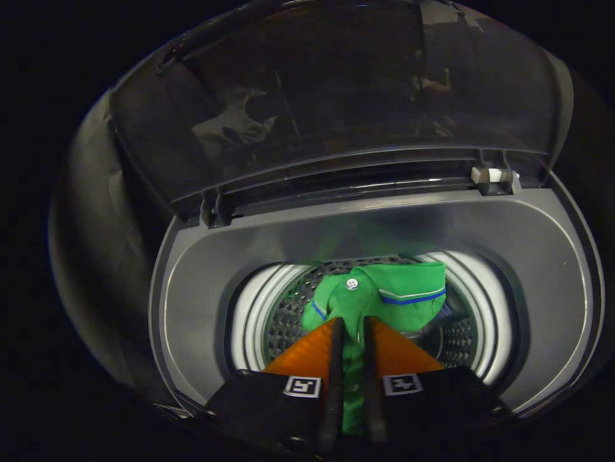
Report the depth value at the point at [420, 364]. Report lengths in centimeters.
Maybe 6.2 cm.
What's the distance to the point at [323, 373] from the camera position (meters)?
Depth: 0.068 m.
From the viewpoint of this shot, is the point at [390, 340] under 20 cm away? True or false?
True
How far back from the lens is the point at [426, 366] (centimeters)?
About 6.0 cm from the camera.
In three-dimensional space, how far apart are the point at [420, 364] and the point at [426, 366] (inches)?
~0.1 in
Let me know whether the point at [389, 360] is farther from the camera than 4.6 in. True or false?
False
